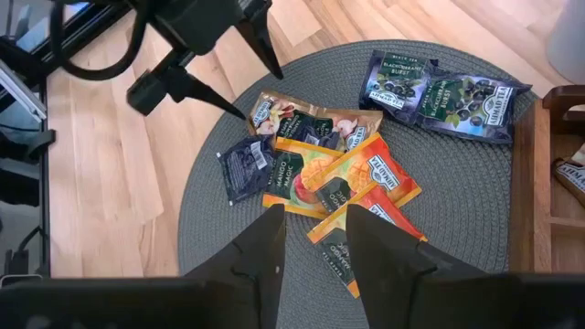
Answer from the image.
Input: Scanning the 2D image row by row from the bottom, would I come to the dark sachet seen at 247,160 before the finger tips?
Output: no
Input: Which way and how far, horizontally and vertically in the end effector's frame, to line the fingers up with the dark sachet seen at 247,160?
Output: left: 2.3 in, down: 2.0 in
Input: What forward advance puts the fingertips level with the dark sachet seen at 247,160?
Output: 8.1 in
